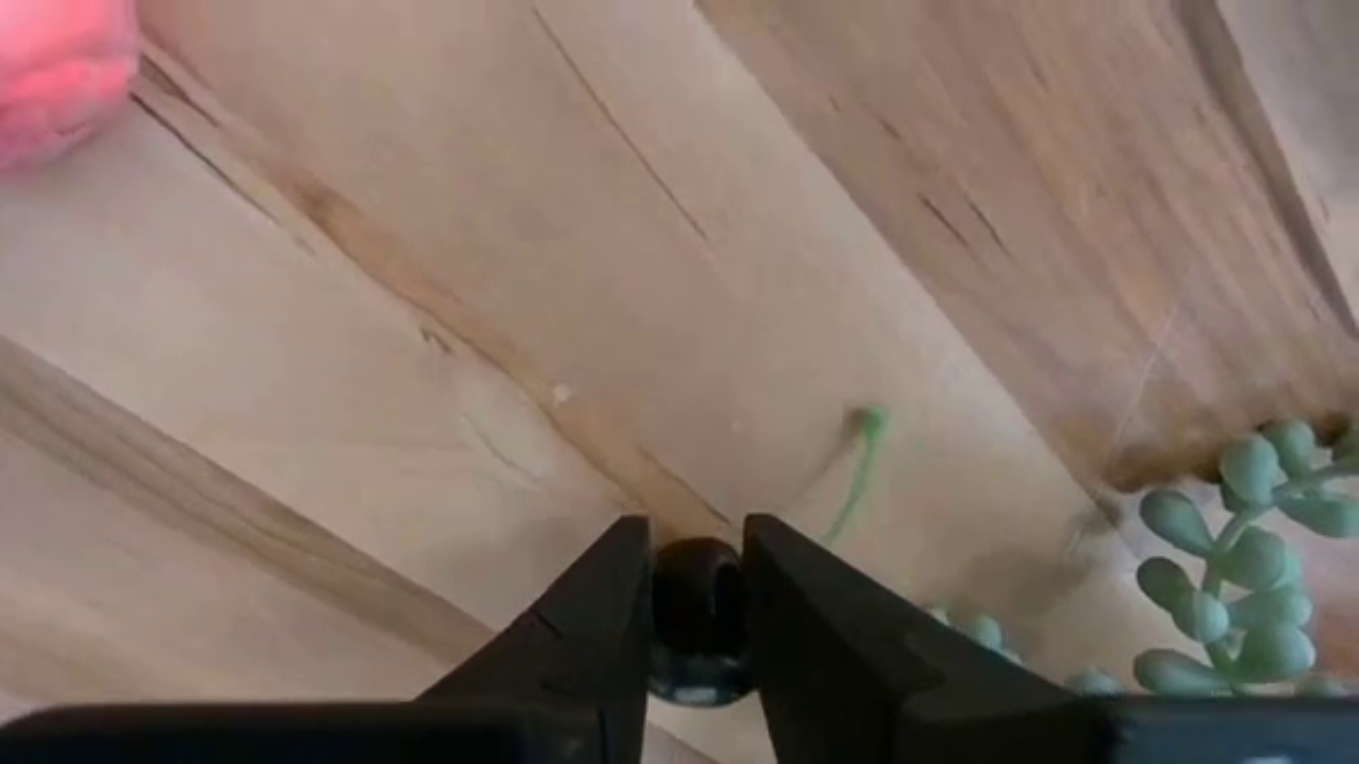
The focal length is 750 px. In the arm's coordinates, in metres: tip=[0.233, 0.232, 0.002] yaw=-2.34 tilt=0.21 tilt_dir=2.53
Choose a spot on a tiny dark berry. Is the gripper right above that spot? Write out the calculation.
Tiny dark berry: pixel (691, 624)
Spot straight below the gripper: (697, 490)
Error right in the picture: about -0.002 m
Error up in the picture: about -0.011 m
Picture right, in the arm's axes = (cos(yaw), sin(yaw)) = (cos(-2.34), sin(-2.34)) = (-0.696, -0.718)
Picture up, in the arm's axes = (-sin(yaw), cos(yaw)) = (0.718, -0.696)
Move = error right * picture right + error up * picture up = -0.002 * (-0.696, -0.718) + (-0.011) * (0.718, -0.696) = (-0.007, 0.009) m
Target = tip + move = (0.233, 0.232) + (-0.007, 0.009) = (0.226, 0.241) m
Length of the move = sqrt((-0.007)^2 + 0.009^2) = 0.011 m
Lined up (within 0.02 m)? 0.011 < 0.02, so yes
